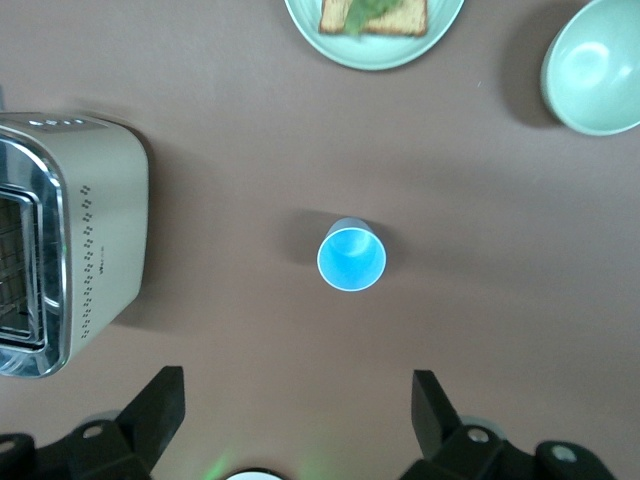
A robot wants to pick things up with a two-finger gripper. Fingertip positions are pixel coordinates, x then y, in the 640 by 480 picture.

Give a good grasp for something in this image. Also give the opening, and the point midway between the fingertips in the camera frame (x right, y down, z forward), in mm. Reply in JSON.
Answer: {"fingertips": [[313, 257], [389, 249]], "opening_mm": 90, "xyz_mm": [33, 11, 463]}

